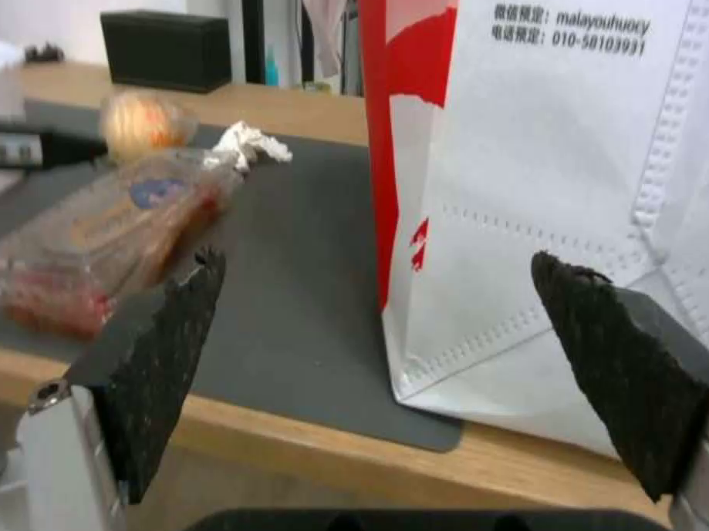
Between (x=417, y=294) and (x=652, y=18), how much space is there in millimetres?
130

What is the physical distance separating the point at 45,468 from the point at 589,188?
192 mm

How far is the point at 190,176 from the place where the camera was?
35.5 centimetres

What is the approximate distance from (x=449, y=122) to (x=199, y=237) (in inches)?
10.31

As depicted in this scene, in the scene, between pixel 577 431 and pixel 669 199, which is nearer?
pixel 669 199

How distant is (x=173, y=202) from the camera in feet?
1.050

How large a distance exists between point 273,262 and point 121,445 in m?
0.258

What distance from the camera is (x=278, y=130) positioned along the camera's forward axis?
597mm

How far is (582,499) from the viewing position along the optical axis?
197 millimetres

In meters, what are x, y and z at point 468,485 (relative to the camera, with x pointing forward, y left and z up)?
(0.200, -0.061, -0.088)

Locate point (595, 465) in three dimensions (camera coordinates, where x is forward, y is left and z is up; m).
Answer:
(0.210, -0.134, -0.084)

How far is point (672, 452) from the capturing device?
79mm

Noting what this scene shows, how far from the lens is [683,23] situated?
14.3 centimetres

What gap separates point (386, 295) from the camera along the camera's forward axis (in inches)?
9.50

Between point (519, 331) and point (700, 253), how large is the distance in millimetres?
76

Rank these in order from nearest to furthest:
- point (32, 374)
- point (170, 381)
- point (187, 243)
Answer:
point (170, 381) < point (32, 374) < point (187, 243)

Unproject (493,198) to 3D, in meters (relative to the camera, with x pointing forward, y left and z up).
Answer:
(0.178, -0.066, 0.024)

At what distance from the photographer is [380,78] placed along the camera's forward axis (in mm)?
211

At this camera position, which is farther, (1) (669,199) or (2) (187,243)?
(2) (187,243)

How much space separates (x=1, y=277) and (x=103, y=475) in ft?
0.831

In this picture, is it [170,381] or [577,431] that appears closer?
[170,381]

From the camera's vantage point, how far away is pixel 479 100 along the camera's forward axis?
17.0cm

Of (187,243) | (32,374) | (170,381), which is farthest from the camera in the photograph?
(187,243)
